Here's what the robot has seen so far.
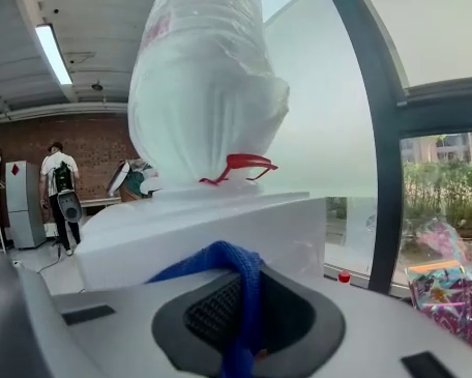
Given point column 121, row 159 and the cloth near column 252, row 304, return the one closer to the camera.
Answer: The cloth near column 252, row 304.
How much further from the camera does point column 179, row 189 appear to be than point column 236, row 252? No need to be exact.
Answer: Roughly 4 in.
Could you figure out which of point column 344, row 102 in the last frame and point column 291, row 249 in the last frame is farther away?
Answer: Point column 344, row 102 in the last frame.
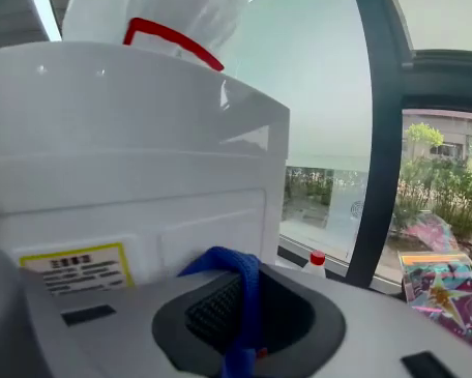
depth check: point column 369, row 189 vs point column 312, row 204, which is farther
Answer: Point column 312, row 204.
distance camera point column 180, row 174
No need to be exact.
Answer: Roughly 3 in.
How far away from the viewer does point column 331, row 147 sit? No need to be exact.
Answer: Roughly 20 in.
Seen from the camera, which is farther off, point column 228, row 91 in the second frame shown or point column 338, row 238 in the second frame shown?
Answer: Point column 338, row 238 in the second frame shown.
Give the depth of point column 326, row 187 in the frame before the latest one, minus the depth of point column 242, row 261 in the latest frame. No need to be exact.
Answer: 22 in.
